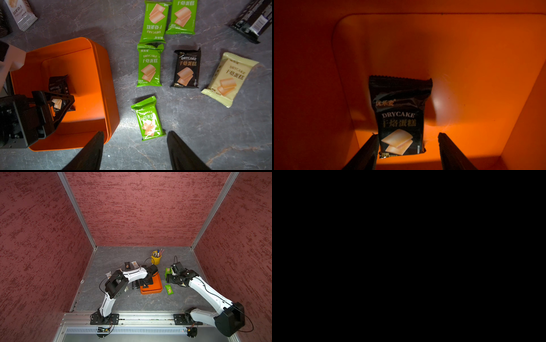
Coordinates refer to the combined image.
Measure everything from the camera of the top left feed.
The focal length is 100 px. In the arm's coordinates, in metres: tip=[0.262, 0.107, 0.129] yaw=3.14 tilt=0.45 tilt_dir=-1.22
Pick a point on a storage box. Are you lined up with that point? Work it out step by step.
Storage box: pixel (113, 103)
Going straight down, the gripper lands at: (143, 106)
Error right in the picture ≈ -0.062 m
Error up in the picture ≈ 0.006 m
Picture right, in the arm's axes = (cos(yaw), sin(yaw)) = (cos(3.14), sin(3.14)) = (-1.000, 0.002)
Picture up, in the arm's axes = (-sin(yaw), cos(yaw)) = (-0.002, -1.000)
Move = error right × picture right + error up × picture up = -0.062 × (-1.000, 0.002) + 0.006 × (-0.002, -1.000) = (0.062, -0.006) m
New position = tip + move = (0.262, 0.107) + (0.062, -0.006) = (0.324, 0.101) m
Distance to move = √(0.062² + (-0.006)²) = 0.062 m
Lined up (within 0.02 m)? 0.062 ≥ 0.02, so no
